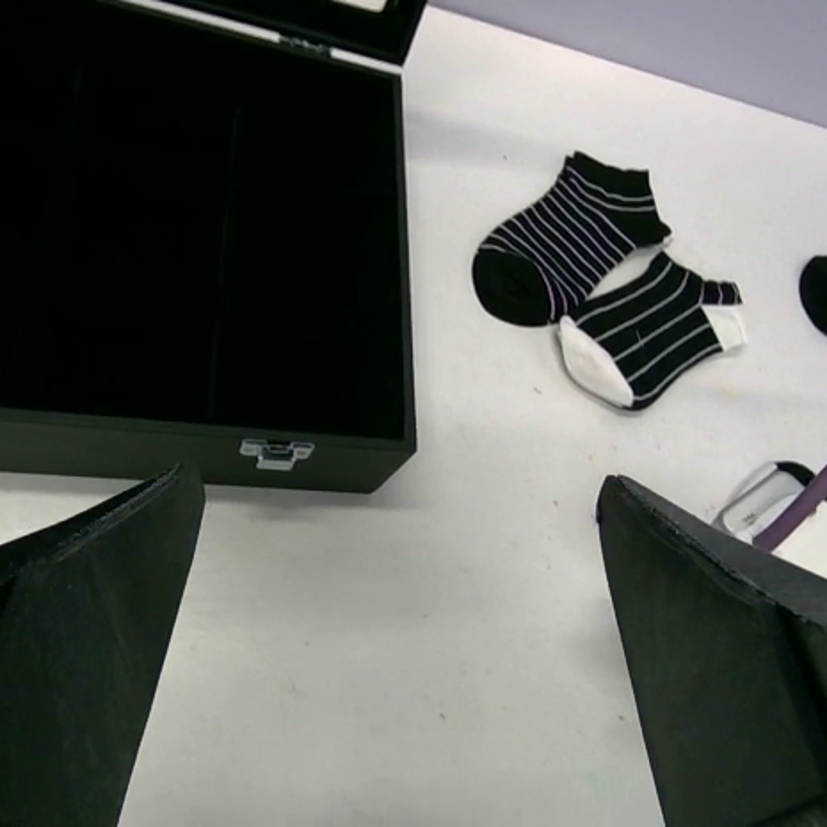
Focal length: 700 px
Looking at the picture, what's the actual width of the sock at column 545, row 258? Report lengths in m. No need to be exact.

roughly 0.07 m

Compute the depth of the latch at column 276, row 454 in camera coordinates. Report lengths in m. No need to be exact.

roughly 0.31 m

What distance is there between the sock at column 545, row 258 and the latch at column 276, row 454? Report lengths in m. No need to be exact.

roughly 0.27 m

